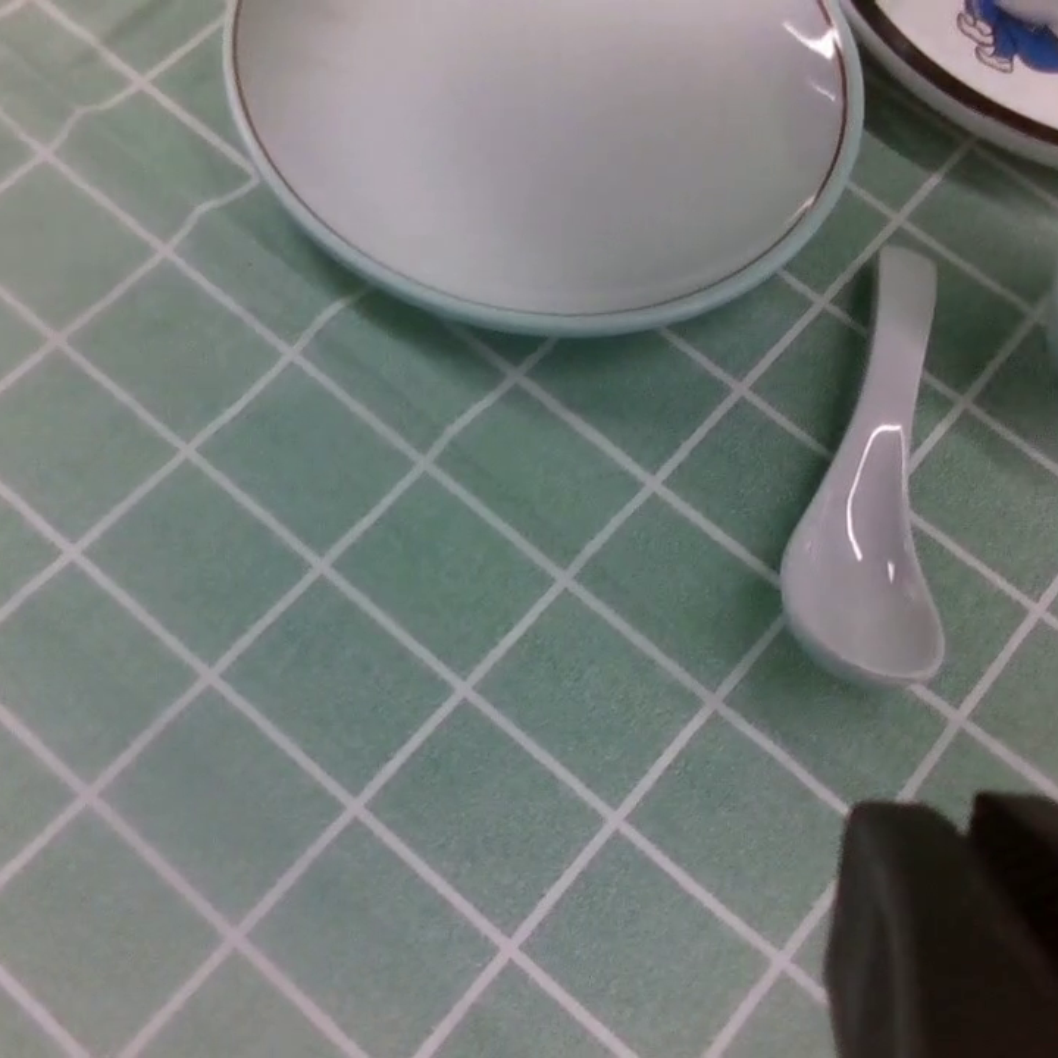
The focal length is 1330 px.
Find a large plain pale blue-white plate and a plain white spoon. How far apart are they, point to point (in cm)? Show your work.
Large plain pale blue-white plate: pixel (565, 163), depth ≈ 38.3 cm
Plain white spoon: pixel (858, 604), depth ≈ 33.7 cm
Gap in the image plane ≈ 14.4 cm
Depth gap = 38.3 − 33.7 = 4.6 cm
Total distance = √(gap in the image plane² + depth gap²) = √(14.4² + 4.6²) = 15.1 cm
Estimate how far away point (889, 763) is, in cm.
32.9
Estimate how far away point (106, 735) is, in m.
0.316
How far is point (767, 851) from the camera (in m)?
0.318
